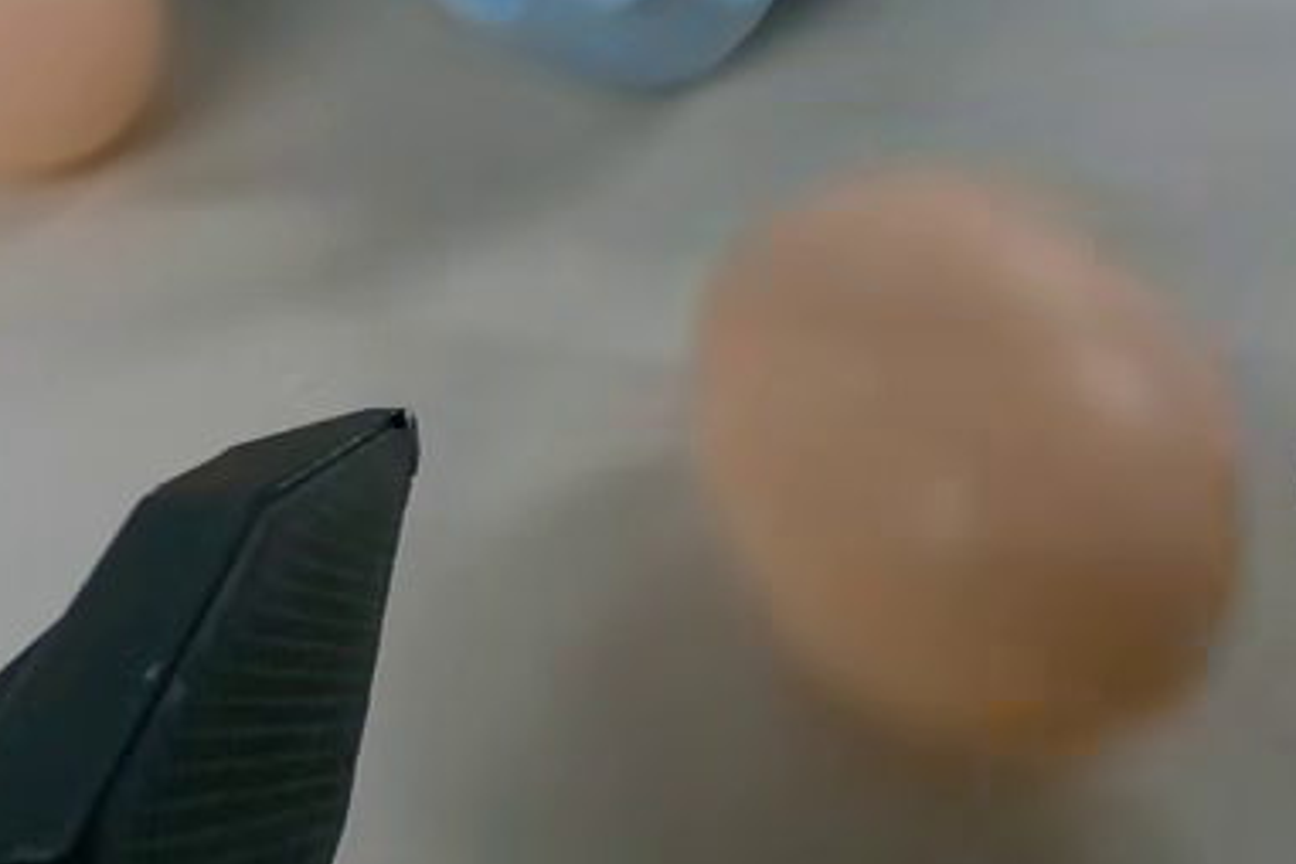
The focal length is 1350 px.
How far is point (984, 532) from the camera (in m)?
0.095
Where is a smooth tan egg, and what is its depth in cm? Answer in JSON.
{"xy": [971, 457], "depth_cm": 9.7}
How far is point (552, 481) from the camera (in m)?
0.129
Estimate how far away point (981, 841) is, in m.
0.104
